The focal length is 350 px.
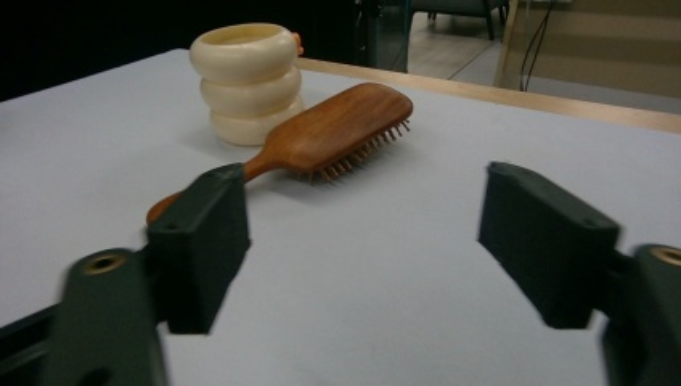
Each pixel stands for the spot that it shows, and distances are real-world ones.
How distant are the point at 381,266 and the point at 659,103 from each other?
1523 millimetres

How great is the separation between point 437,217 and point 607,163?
0.169 meters

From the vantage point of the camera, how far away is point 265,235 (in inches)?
10.12

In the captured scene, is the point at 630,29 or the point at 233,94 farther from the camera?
the point at 630,29

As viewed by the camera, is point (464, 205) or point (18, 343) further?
point (464, 205)

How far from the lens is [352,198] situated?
0.286 m

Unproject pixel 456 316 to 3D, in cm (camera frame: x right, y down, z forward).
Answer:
(6.6, 6.9, 19.6)

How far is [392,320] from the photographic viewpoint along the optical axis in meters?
0.197

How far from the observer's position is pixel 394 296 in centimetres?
20.9

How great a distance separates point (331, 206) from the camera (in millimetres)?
279

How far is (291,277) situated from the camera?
22.5cm

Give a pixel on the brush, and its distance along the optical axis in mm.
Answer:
[322,143], 282 mm

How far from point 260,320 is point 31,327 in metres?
0.146

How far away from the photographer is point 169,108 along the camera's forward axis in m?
0.455

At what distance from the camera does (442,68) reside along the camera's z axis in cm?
259.9

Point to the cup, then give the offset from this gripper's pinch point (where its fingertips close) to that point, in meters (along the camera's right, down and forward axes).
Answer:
[249, 79], offset (-0.091, -0.109, 0.204)

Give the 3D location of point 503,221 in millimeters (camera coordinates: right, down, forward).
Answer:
(44, 8, 94)

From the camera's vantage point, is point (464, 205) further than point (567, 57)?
No

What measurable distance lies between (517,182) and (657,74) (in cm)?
155.2
